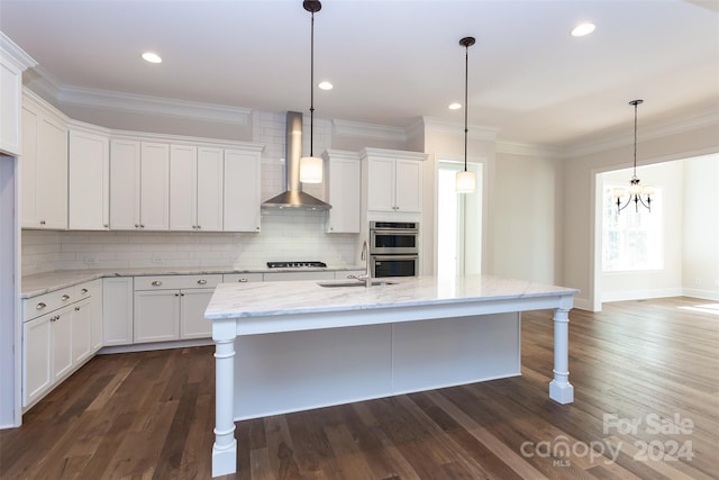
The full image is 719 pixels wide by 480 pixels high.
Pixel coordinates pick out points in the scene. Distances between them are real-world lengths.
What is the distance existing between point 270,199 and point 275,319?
9.17 ft

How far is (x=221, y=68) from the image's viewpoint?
3.47 m

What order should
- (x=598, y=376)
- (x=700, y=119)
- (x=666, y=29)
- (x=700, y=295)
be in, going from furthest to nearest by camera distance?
(x=700, y=295) → (x=700, y=119) → (x=598, y=376) → (x=666, y=29)

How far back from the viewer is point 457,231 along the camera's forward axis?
5758 mm

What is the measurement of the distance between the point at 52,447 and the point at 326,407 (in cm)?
172

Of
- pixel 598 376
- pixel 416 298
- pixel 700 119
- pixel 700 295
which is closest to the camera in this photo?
pixel 416 298

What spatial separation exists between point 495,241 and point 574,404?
3.76m

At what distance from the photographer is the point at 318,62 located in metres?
3.36

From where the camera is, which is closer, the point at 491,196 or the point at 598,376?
the point at 598,376

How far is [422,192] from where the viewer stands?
4.96 m

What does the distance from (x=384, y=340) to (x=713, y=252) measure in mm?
8450

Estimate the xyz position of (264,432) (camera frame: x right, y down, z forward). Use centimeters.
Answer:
(-63, 128, 237)

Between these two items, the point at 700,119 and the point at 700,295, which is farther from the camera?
the point at 700,295

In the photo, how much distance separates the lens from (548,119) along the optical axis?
5027 millimetres

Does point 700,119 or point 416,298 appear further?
point 700,119

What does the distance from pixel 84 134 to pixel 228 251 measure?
195 cm

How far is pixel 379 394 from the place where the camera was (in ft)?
9.43

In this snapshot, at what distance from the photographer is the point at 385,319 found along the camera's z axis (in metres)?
2.26

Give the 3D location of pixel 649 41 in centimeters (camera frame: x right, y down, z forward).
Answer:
(241, -165, 295)

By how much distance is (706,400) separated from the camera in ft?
9.29

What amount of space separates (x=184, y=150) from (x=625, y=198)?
845cm

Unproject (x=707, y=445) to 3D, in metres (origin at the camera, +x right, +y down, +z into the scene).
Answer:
(2.18, 1.29, 2.23)

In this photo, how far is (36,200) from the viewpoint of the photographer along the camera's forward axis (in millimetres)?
3055
